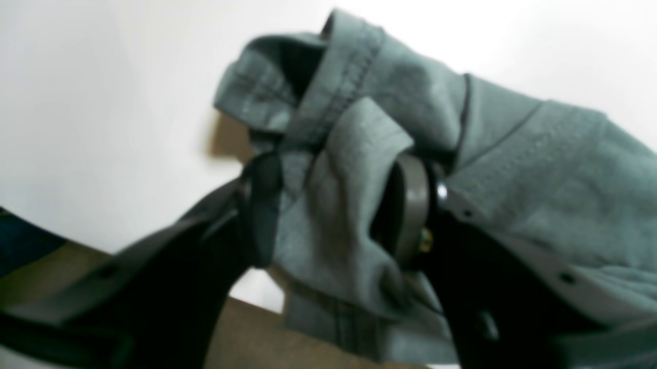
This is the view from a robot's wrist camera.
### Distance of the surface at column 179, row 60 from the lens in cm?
11.3 centimetres

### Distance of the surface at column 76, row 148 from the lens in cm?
11.7 centimetres

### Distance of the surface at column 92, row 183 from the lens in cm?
12.0 centimetres

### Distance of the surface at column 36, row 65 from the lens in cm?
11.2 centimetres

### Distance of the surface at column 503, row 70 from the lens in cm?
11.9 centimetres

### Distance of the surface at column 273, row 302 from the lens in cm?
12.7 centimetres

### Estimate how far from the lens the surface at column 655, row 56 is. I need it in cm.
11.9 centimetres

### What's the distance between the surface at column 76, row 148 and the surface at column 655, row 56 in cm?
25.5 centimetres

